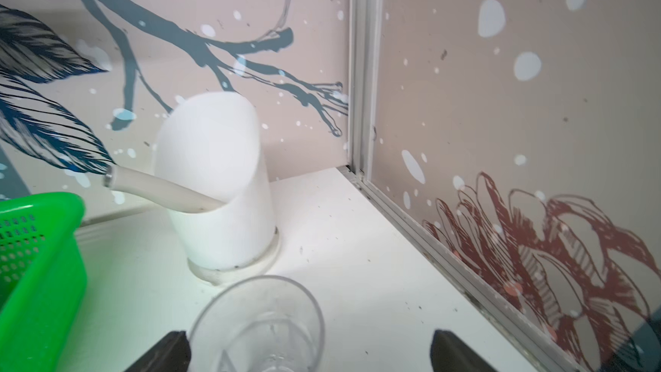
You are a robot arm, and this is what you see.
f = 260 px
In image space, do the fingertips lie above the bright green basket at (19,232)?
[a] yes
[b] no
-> [b] no
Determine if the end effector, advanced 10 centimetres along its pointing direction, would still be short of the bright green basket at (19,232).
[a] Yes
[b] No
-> [a] Yes
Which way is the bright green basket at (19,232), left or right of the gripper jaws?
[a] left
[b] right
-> [a] left
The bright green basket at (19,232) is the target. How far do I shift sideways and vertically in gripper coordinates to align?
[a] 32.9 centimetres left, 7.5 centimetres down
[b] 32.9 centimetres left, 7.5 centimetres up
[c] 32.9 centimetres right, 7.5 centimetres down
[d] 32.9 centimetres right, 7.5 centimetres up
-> [a] 32.9 centimetres left, 7.5 centimetres down
